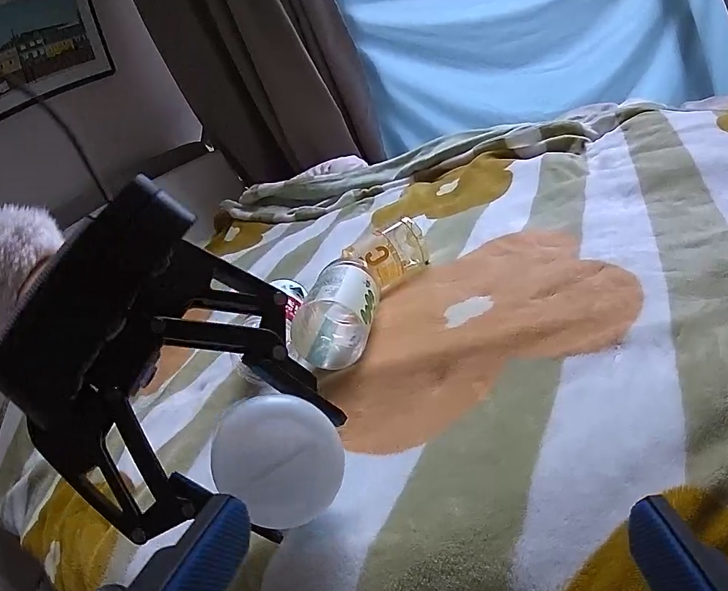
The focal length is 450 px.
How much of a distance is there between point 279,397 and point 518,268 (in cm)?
26.2

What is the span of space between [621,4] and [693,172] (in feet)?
2.746

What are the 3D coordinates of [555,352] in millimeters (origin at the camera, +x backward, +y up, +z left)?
(-247, -32, -112)

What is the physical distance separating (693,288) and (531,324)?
11.5cm

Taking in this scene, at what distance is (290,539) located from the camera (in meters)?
0.216

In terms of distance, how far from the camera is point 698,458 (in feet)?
0.425

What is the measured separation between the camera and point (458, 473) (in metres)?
0.198

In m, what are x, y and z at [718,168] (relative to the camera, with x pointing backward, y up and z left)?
(-0.345, 0.151, -0.350)

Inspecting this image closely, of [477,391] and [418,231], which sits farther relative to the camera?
[418,231]

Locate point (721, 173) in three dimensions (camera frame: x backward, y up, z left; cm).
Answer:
(-33.7, 14.3, -34.7)

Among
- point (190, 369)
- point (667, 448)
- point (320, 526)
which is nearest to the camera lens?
point (667, 448)

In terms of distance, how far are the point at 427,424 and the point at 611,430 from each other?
4.45 inches

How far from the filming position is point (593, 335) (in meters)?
0.243

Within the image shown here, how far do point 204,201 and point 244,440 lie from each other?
120.4 cm

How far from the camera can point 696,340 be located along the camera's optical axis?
0.189 m

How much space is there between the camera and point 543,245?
1.288 ft

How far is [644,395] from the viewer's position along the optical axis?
17.6cm

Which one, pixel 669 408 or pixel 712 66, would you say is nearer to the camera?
pixel 669 408

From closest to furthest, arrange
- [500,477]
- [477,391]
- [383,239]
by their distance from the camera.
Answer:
[500,477], [477,391], [383,239]

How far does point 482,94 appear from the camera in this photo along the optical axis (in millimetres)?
1130

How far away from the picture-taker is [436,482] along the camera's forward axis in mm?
201

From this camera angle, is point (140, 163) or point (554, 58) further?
point (140, 163)

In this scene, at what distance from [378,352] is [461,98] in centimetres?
104.5
